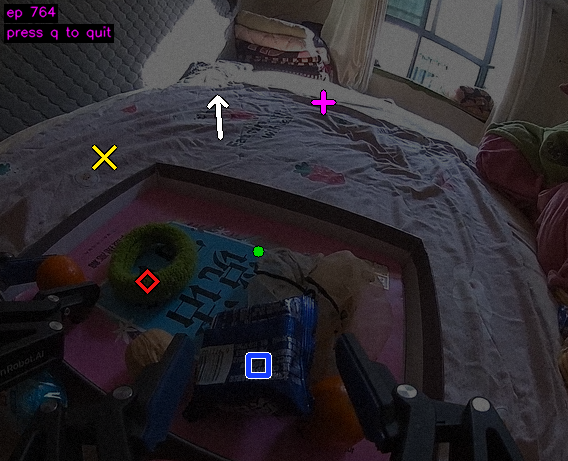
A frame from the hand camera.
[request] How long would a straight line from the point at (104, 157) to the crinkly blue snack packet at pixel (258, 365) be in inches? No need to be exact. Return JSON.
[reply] {"answer_in": 14}
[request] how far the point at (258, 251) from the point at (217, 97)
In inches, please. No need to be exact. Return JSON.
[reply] {"answer_in": 22}
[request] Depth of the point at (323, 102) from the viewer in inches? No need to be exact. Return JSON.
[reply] {"answer_in": 29}
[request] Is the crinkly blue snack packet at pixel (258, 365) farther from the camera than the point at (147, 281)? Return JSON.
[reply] {"answer": false}
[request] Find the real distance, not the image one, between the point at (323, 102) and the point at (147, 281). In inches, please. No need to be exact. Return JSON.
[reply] {"answer_in": 29}
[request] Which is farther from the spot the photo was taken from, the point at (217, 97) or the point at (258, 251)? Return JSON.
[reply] {"answer": "point at (217, 97)"}
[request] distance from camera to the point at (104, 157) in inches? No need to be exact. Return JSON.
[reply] {"answer_in": 13}
